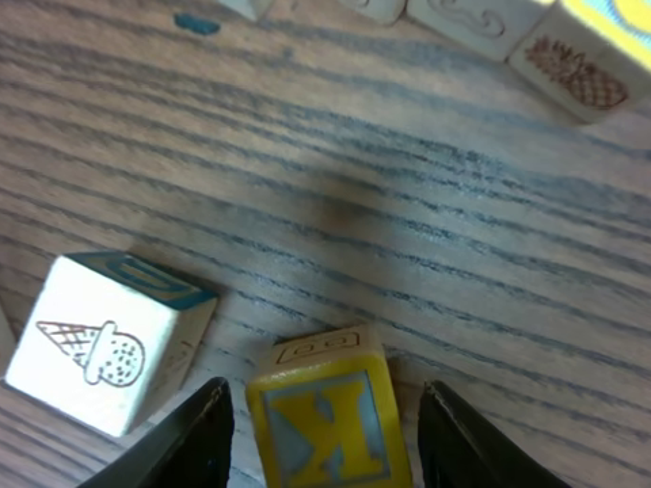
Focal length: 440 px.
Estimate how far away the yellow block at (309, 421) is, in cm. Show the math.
Physical size ≈ 2.9 cm
Endpoints: (254, 432), (397, 404)
Size in pixels = √((397 − 254)² + (432 − 404)²) = 146 px
Depth = focal length × physical size / size in pixels = 440 × 2.9 / 146 = 8.7 cm
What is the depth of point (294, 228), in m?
0.12
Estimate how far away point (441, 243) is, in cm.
11.7
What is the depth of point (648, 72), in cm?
8.6
